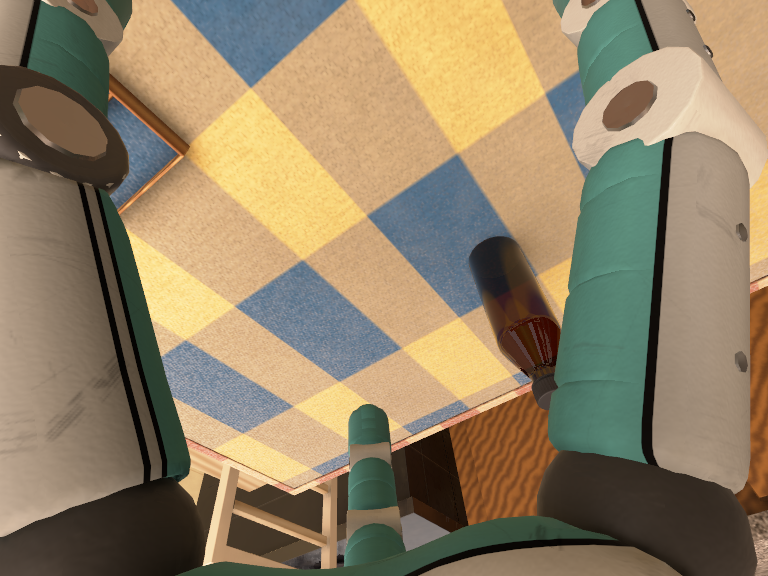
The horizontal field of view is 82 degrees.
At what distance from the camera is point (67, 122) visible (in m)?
0.056

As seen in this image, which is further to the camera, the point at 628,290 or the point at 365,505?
the point at 365,505

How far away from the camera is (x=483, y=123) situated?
0.456 m

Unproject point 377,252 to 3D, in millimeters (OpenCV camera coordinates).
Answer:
(-8, -44, 553)

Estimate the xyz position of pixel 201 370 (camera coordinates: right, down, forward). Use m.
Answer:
(-0.278, 0.126, 0.674)

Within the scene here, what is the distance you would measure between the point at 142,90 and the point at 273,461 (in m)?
0.690

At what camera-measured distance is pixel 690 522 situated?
38mm

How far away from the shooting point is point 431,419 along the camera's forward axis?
0.807 meters

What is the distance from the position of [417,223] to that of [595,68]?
18.21 inches

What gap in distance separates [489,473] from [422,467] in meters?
0.245

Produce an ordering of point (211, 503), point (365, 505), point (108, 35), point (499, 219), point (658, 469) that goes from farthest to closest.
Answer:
point (211, 503) → point (499, 219) → point (365, 505) → point (108, 35) → point (658, 469)

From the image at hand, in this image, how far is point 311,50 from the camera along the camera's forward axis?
40.1 centimetres

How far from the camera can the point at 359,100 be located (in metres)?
0.432

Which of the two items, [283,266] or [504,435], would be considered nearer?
[283,266]

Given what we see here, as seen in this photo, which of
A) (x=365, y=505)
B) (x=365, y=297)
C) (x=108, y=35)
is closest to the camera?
(x=108, y=35)

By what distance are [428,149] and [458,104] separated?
0.175ft

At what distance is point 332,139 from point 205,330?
333 mm

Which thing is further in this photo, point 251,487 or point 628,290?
point 251,487

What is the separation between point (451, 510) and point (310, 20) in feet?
5.251

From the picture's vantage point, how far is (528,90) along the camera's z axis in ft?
1.436

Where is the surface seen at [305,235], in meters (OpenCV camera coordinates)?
(-0.094, -0.063, 0.529)

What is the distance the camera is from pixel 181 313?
0.596m

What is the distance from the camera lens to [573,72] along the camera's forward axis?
1.409 ft
